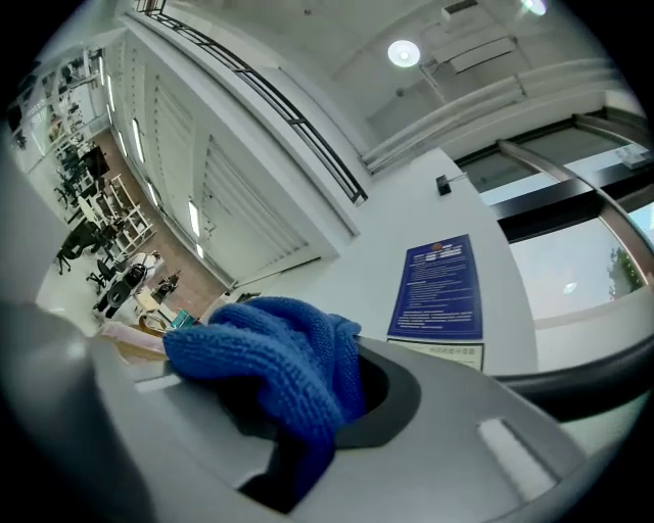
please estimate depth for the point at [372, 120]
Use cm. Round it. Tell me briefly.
From the viewpoint of this photo, the point at [372, 120] is 246cm away.
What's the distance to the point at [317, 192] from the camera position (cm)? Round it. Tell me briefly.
Measured from the camera, the point at [317, 192] is 127cm away.
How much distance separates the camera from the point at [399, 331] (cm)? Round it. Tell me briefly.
From the lens, the point at [399, 331] is about 47cm away.
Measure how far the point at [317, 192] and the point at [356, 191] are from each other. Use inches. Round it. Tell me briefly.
Measured point to point, the point at [317, 192] and the point at [356, 191] are 41in apart.
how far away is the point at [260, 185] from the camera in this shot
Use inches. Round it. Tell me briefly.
In camera coordinates, the point at [260, 185] has a depth of 46in.
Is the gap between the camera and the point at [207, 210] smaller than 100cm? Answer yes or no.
No.
